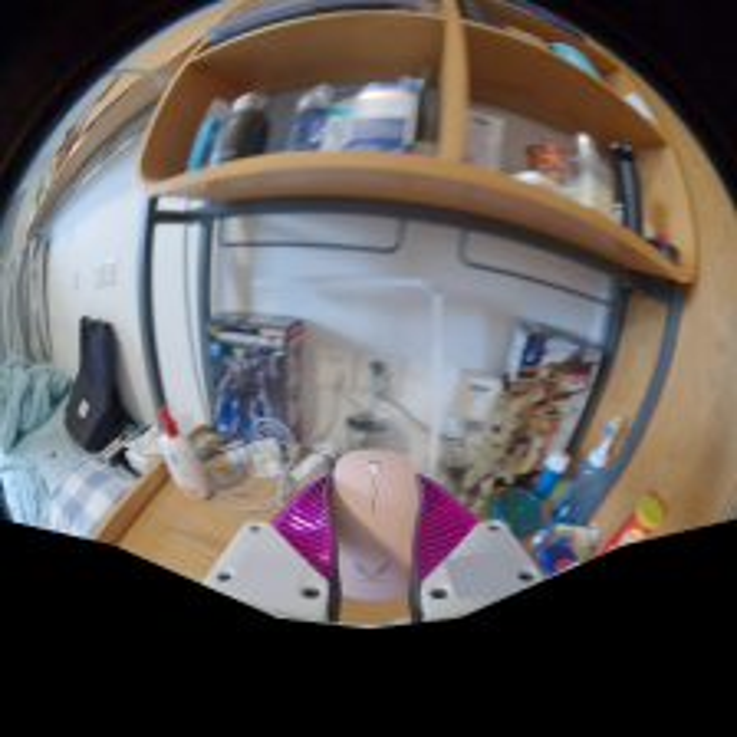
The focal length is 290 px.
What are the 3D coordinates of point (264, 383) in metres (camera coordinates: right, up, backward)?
(-0.210, -0.032, -0.553)

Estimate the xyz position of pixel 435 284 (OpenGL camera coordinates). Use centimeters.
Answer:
(10.6, 13.3, -43.9)

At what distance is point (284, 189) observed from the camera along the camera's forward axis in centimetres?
31.4

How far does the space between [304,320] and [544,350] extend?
0.472 meters

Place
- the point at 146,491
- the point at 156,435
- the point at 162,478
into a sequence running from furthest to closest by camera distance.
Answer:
the point at 156,435 → the point at 162,478 → the point at 146,491

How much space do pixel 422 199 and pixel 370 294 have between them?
24.6cm

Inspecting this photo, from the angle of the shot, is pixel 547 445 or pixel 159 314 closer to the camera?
pixel 547 445

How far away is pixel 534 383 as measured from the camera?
47.9 cm

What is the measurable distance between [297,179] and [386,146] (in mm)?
105

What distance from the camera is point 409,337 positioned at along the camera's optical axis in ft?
1.844

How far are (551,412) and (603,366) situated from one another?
173mm

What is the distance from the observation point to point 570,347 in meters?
0.440

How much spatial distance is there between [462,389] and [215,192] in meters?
0.535

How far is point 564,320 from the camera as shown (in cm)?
49.9

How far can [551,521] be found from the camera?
45.8 cm

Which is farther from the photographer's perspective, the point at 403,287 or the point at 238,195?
the point at 403,287

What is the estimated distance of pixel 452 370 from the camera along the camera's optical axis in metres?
0.573

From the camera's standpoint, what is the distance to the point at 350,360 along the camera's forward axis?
0.590 metres

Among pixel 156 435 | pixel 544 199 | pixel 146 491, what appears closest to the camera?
pixel 544 199

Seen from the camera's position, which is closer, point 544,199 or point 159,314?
point 544,199

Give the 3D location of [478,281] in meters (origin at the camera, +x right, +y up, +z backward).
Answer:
(0.208, 0.164, -0.503)

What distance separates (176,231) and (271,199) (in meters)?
0.371

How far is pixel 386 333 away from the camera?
1.855ft
